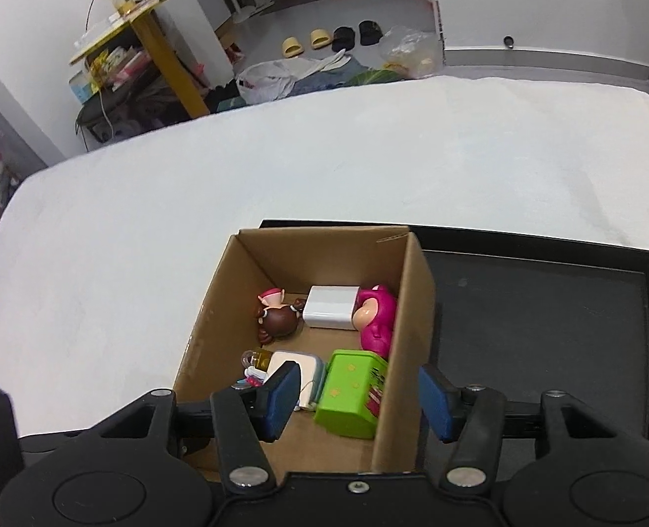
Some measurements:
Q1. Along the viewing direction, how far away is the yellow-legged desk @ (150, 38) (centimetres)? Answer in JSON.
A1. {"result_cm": 92.5}

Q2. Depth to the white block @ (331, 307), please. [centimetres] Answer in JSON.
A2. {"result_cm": 30.6}

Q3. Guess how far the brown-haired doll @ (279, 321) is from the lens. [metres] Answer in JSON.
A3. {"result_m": 0.306}

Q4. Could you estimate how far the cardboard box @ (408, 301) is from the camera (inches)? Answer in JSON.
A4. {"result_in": 8.6}

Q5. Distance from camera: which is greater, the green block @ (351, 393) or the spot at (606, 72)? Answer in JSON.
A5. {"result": "spot at (606, 72)"}

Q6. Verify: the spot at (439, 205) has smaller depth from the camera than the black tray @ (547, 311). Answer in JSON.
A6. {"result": false}

